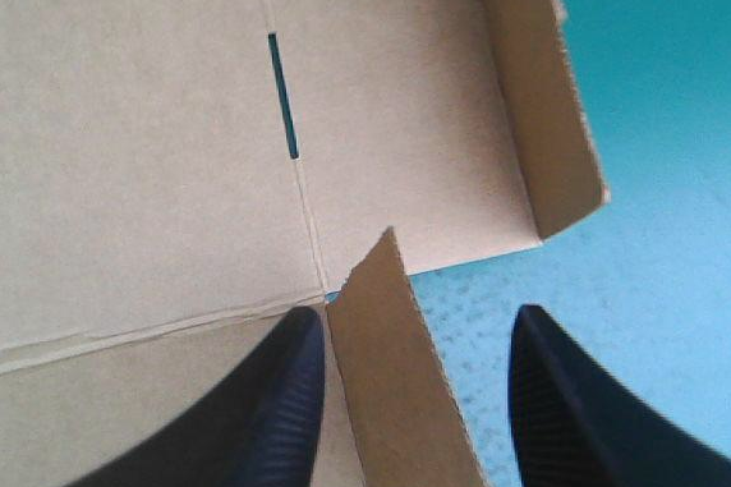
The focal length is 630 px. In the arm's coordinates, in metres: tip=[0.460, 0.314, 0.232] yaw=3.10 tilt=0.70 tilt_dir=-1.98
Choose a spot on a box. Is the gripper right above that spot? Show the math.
Box: pixel (242, 93)
Going straight down, the gripper lands at: (301, 356)
Error right in the image ≈ -0.034 m
Error up in the image ≈ 0.111 m
Image right, in the arm's axes = (cos(yaw), sin(yaw)) = (cos(3.10), sin(3.10)) = (-0.999, 0.042)
Image up, in the arm's axes = (-sin(yaw), cos(yaw)) = (-0.042, -0.999)
Move = error right × image right + error up × image up = -0.034 × (-0.999, 0.042) + 0.111 × (-0.042, -0.999) = (0.029, -0.112) m
New position = tip + move = (0.460, 0.314) + (0.029, -0.112) = (0.489, 0.202) m
Length of the move = √(0.029² + (-0.112)²) = 0.116 m
Lined up (within 0.02 m)? 0.116 ≥ 0.02, so no
